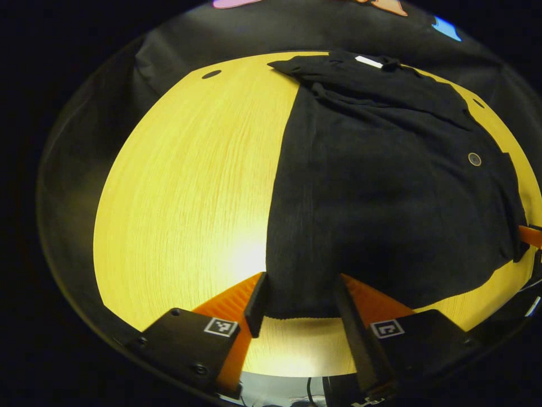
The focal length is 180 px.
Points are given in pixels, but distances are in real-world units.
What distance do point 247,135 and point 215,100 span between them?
13.6 cm

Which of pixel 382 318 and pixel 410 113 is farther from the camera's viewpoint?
pixel 410 113

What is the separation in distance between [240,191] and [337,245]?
0.10 meters

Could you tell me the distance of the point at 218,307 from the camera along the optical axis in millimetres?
90

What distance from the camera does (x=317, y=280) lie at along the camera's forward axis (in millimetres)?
130

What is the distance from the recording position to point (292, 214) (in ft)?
0.50

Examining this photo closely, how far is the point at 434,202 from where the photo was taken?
12.3 centimetres

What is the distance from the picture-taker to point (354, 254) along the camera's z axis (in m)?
0.13

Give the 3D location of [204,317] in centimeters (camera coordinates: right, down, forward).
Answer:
(-3.9, 6.7, 7.2)

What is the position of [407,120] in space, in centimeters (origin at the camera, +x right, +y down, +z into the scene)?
(16.6, -12.3, 15.4)

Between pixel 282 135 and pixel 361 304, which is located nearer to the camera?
pixel 361 304

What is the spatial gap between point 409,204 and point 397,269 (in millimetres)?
70

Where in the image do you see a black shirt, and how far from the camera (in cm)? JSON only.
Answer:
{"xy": [384, 186], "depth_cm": 14.0}

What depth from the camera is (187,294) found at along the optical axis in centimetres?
14.4

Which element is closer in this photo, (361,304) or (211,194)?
(361,304)

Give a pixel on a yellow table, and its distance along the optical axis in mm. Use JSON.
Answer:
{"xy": [187, 186], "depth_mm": 186}

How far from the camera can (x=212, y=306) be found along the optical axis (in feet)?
0.29

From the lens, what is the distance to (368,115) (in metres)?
0.17

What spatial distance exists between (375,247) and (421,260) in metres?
0.05
